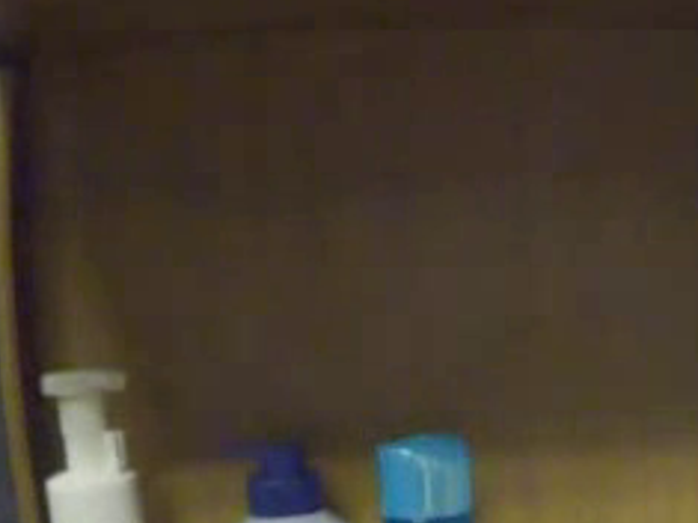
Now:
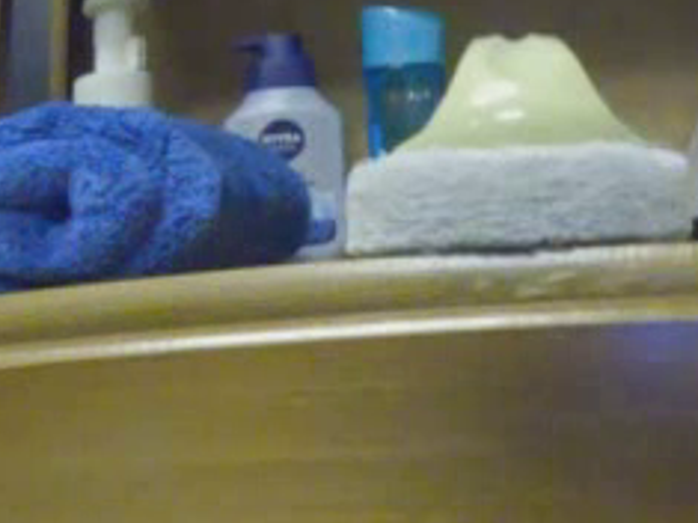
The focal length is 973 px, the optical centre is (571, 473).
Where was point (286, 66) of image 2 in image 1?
[288, 490]
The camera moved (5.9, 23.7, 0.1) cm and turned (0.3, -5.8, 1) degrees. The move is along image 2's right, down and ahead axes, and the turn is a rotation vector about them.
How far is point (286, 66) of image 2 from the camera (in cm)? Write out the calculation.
Match in image 1: (288, 490)
Lens distortion: too large to triangulate
Depth ≈ 43.1 cm
